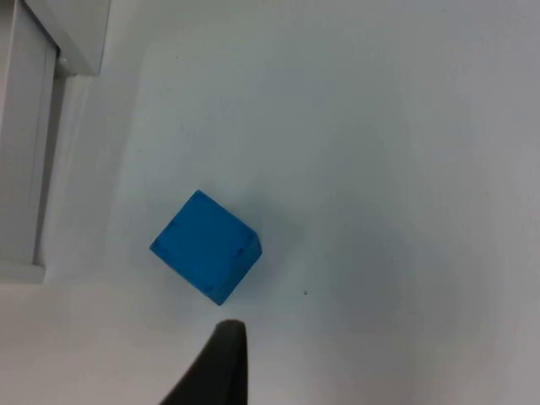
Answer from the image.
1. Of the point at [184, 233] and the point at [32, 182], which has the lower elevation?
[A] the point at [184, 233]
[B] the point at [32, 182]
[B]
